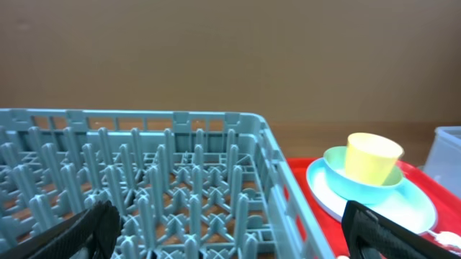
A card covers exactly one half of the image, right or left. Which half must it be if the cup is showing?
Left
If I poke the bowl @ column 353, row 190 on its left side, will it slide toward the centre of the photo?
No
